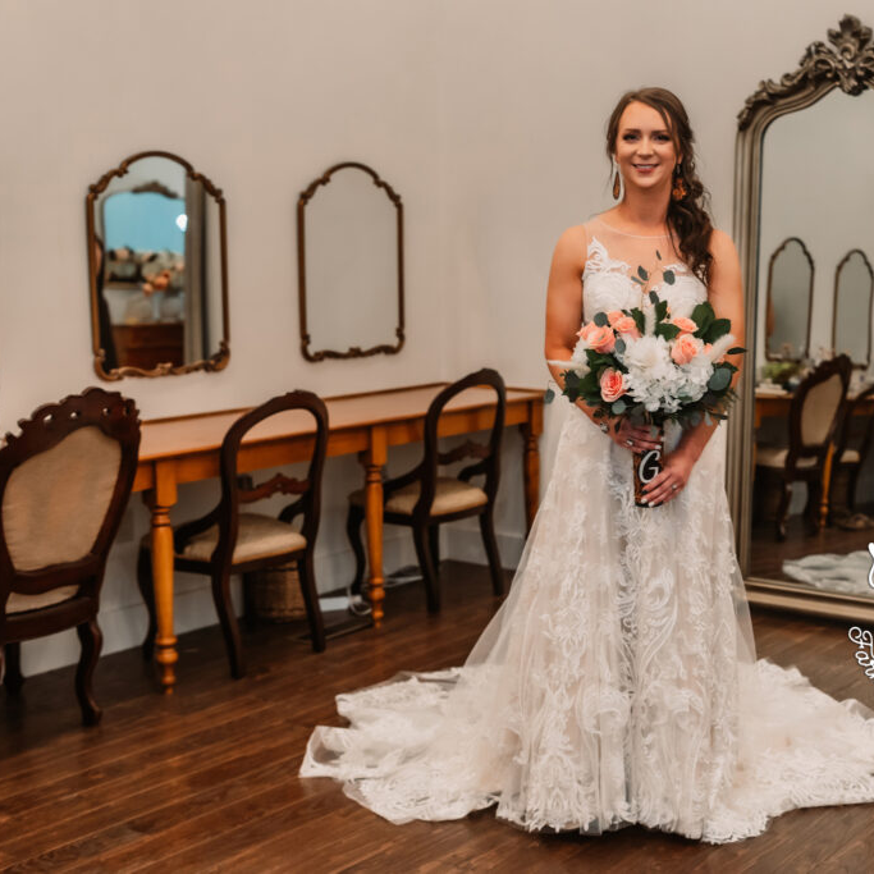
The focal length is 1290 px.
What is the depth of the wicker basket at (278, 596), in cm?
530.5
